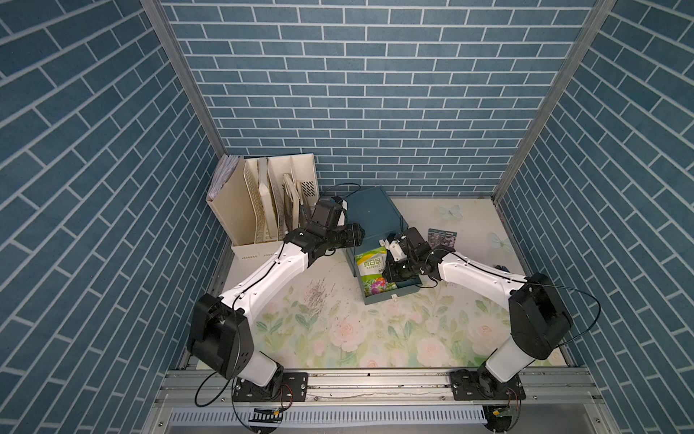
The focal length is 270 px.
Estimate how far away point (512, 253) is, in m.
1.06
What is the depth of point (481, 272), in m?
0.55
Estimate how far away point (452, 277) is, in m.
0.60
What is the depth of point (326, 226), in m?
0.64
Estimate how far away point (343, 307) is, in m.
0.91
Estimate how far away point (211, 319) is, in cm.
45.0
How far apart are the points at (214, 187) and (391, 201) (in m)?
0.57
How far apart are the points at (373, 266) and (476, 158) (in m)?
0.64
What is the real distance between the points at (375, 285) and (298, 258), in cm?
38.9
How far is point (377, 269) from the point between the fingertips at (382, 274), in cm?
2.4
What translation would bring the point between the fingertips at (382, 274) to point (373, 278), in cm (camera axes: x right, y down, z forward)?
-3.0, 1.1, -0.9
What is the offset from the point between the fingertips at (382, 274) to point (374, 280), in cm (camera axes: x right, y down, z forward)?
-2.8, 1.8, -0.6
